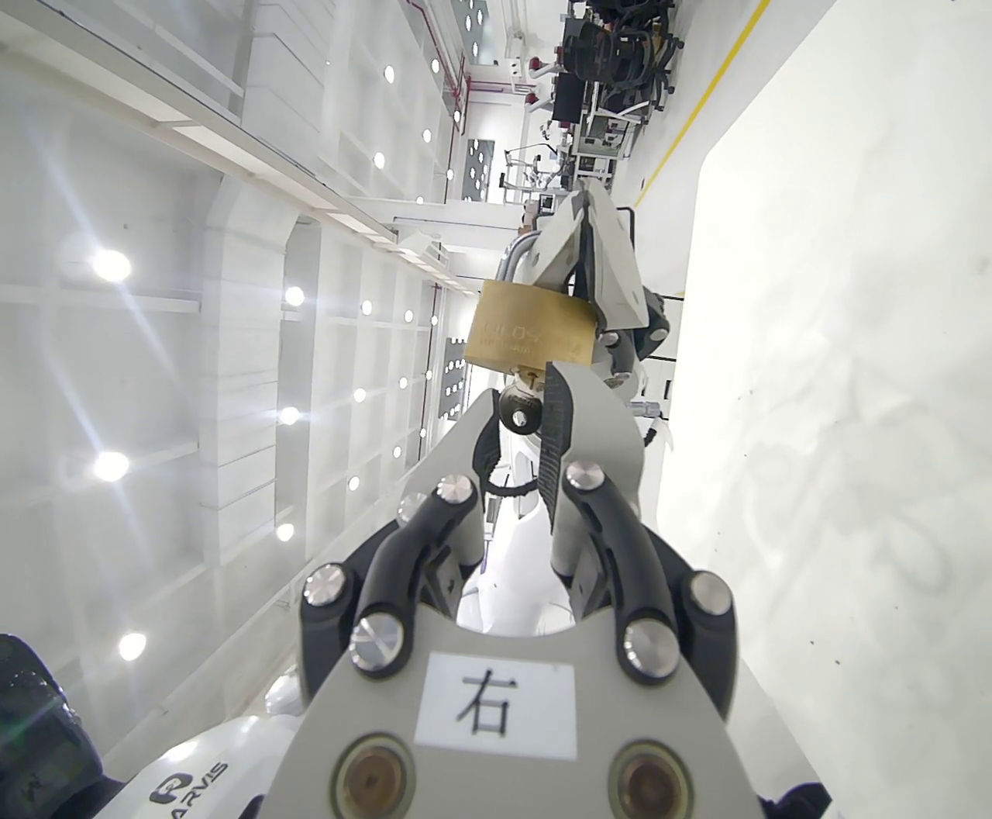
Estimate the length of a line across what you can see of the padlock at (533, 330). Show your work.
True size: about 4.3 cm
Opposite edges: (524, 372), (543, 288)
Apparent size = sqrt((543 - 524)^2 + (372 - 288)^2) = 86 px
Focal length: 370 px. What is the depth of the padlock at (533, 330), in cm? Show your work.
Distance = focal length * true size / apparent size = 370 * 4.3 / 86 = 18.5 cm
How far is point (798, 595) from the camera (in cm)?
28.9
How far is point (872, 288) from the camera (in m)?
0.247
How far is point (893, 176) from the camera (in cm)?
22.7
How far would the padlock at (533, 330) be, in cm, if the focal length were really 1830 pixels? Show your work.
Distance = focal length * true size / apparent size = 1830 * 4.3 / 86 = 91.5 cm
